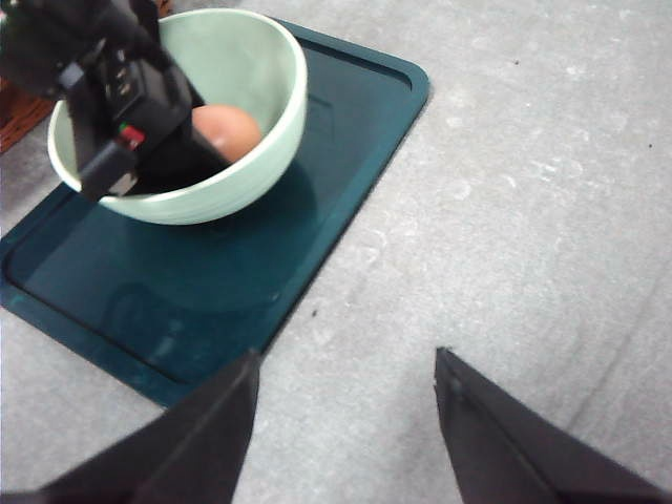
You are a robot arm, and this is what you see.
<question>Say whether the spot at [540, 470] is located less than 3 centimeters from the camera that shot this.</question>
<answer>No.</answer>
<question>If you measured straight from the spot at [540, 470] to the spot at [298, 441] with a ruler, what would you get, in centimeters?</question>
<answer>16.0 centimeters.</answer>
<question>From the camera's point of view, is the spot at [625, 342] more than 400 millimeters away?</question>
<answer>No.</answer>
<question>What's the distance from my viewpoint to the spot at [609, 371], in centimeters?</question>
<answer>22.8 centimeters.</answer>
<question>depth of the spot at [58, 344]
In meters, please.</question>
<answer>0.237 meters.</answer>
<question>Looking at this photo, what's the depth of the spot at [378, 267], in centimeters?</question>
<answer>25.9 centimeters.</answer>
